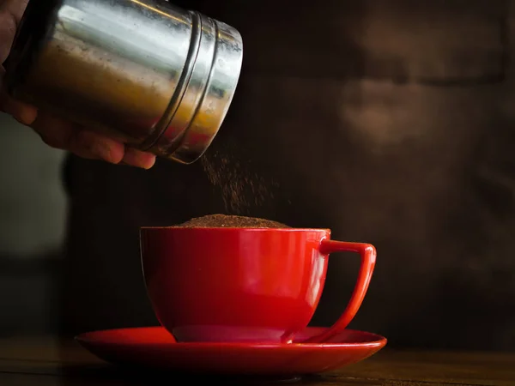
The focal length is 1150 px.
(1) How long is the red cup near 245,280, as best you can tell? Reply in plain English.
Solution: At its longest, the red cup near 245,280 measures roughly 11.2 cm.
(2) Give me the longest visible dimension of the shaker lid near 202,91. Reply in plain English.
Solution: At its longest, the shaker lid near 202,91 measures roughly 7.4 cm.
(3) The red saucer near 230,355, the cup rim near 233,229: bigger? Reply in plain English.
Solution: When sizing up the red saucer near 230,355 and the cup rim near 233,229, the larger one is the red saucer.
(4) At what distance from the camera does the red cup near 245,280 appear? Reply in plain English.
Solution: The red cup near 245,280 lies at roughly 57.2 cm from the camera.
